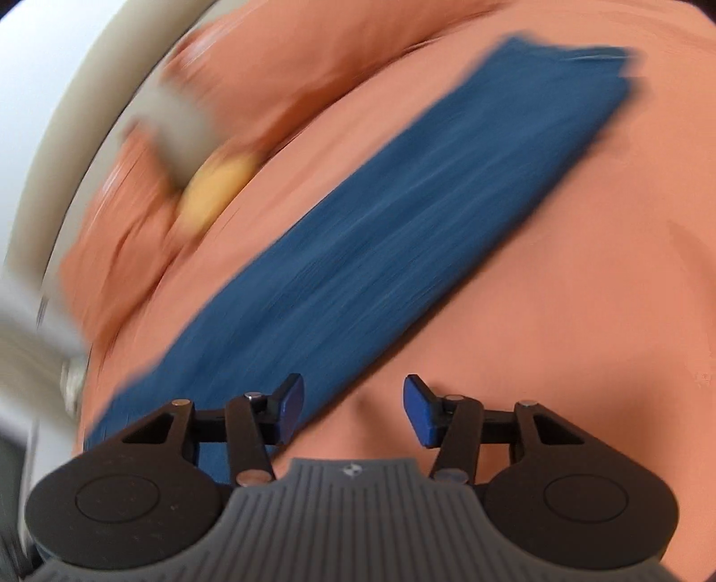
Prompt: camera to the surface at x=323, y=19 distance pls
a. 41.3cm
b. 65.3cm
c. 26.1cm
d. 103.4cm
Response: a

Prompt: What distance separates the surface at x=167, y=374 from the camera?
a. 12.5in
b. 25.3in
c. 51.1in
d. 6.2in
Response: a

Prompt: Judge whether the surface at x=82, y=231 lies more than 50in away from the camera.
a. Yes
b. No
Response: b

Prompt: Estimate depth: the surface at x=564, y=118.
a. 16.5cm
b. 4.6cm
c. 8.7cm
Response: a

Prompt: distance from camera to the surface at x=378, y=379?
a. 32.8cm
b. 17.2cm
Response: b

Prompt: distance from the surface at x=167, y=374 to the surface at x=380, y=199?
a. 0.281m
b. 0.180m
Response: a

